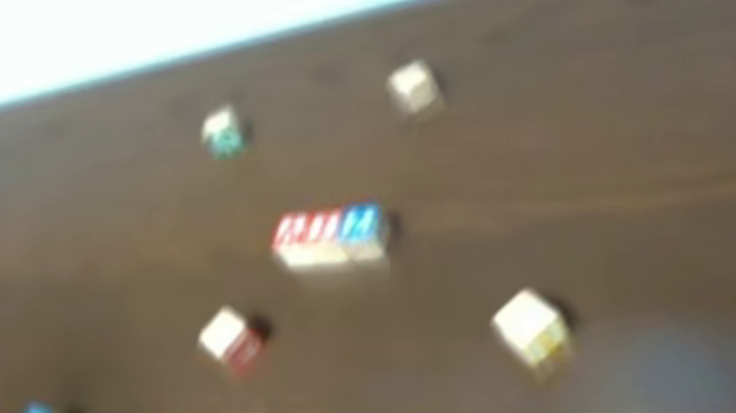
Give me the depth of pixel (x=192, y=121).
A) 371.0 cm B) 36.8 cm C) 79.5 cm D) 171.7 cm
C

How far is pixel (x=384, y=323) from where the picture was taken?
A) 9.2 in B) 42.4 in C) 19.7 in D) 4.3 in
C

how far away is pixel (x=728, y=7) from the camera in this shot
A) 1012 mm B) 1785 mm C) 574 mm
C

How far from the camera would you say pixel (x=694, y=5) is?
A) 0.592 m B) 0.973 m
A

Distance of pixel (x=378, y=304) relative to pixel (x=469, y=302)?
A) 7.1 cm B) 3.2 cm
A

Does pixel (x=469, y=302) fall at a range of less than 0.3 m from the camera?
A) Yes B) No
B

